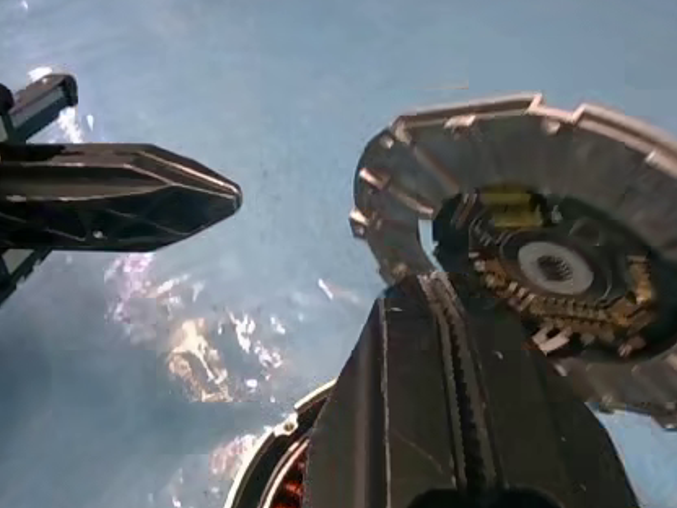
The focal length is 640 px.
distance from the spot at x=30, y=248 to the round grey notched lid seen at x=609, y=254 (mm): 152
d(the spot at x=560, y=315, the spot at x=145, y=49) (mm): 355
the round grey notched lid seen at x=609, y=254 range from camera (mm): 102
the spot at x=38, y=362 observed depth (mm): 231
